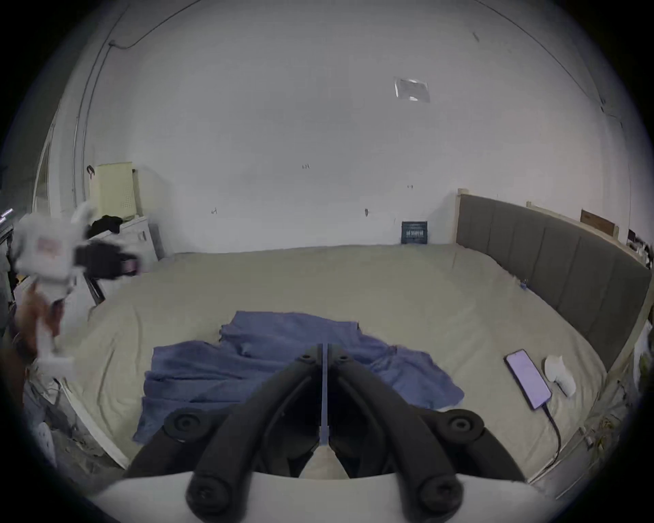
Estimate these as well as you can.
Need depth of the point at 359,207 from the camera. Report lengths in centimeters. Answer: 108.3
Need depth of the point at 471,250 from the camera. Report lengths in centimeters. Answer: 82.9
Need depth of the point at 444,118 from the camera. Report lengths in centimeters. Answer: 83.3
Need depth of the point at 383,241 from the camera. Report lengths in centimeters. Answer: 115.2
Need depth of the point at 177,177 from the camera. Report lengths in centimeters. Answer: 101.9
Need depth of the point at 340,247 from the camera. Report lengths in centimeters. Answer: 108.9
